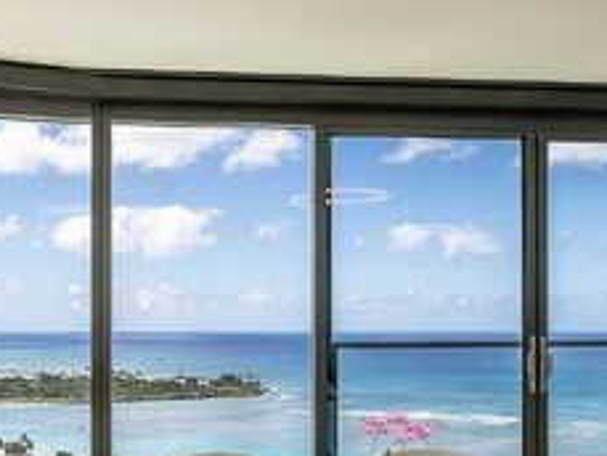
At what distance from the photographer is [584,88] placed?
18.7 ft

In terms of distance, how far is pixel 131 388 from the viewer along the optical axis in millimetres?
5249

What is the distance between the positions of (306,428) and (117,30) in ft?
7.70

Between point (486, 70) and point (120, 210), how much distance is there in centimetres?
207

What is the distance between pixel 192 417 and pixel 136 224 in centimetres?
111

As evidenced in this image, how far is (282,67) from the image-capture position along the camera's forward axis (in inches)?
202

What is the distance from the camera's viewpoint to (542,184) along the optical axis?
18.9ft

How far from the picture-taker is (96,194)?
523cm

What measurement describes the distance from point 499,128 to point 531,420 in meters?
1.68

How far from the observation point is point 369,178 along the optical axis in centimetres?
563

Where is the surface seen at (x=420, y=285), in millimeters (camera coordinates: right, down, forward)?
(666, 333, 5638)

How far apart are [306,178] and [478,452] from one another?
1857mm

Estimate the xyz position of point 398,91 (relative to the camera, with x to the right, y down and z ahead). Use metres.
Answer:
(0.52, -0.73, 5.47)

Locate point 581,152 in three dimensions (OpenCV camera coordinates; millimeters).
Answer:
(1628, -430, 5875)

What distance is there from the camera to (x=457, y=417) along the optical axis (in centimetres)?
561

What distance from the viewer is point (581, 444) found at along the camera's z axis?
573 cm

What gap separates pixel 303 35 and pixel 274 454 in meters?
2.30

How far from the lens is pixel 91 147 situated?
207 inches
